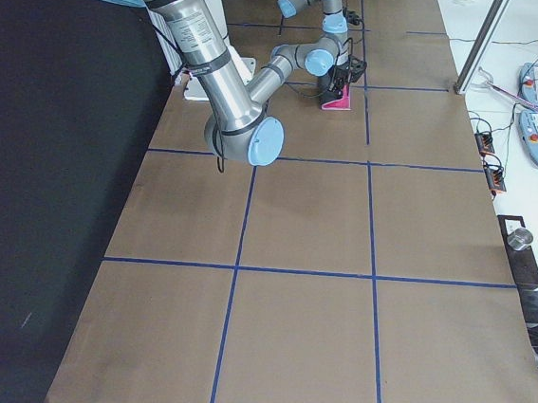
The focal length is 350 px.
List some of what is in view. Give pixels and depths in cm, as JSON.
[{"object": "metal cup", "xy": [519, 239], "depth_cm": 107.7}]
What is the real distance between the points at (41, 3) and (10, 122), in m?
0.288
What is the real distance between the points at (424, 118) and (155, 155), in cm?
101.9
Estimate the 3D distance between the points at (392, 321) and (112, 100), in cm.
110.8
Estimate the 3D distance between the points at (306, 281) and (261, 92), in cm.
55.6
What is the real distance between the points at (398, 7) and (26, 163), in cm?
171.7
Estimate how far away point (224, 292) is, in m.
0.980
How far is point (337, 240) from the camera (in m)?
1.068
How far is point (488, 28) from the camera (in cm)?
119.4
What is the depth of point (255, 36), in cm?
165.6
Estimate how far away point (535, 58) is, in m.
1.719
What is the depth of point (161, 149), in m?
1.268
